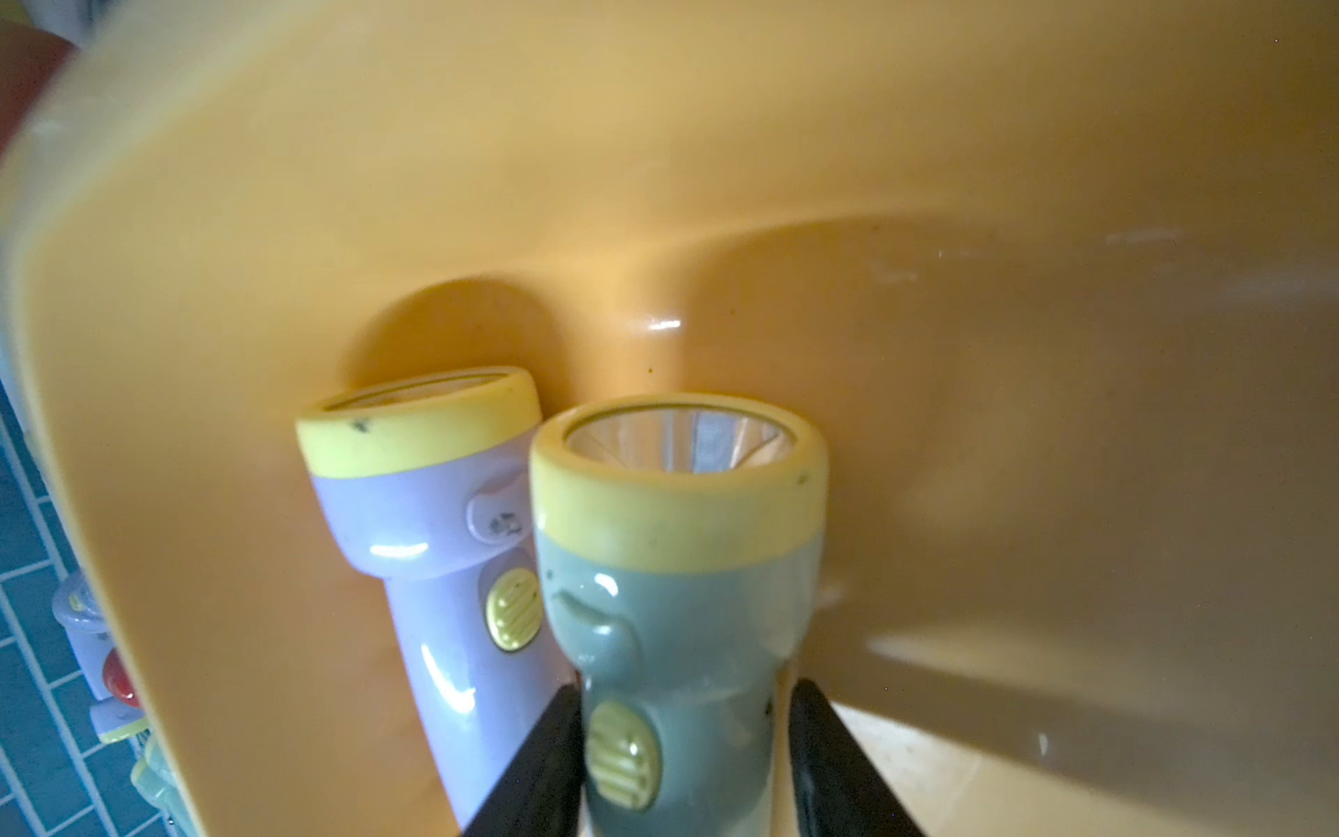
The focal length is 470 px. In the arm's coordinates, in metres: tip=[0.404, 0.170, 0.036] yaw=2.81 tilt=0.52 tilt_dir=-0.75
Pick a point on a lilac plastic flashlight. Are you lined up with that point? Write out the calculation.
Lilac plastic flashlight: at (415, 448)
Where the gripper would land: (678, 702)
Gap right in the image ≈ -0.043 m
Gap up in the image ≈ 0.050 m
Image right, in the arm's axes = (cos(yaw), sin(yaw)) = (cos(2.81), sin(2.81)) = (-0.946, 0.326)
Image up, in the arm's axes = (-sin(yaw), cos(yaw)) = (-0.326, -0.946)
Move = gap right · image right + gap up · image up = -0.043 · (-0.946, 0.326) + 0.050 · (-0.326, -0.946) = (0.024, -0.061) m
Target = tip + move = (0.404, 0.170) + (0.024, -0.061) = (0.428, 0.109) m
Length of the move = √(0.024² + (-0.061)²) = 0.066 m
Lined up (within 0.02 m)? 0.066 ≥ 0.02, so no
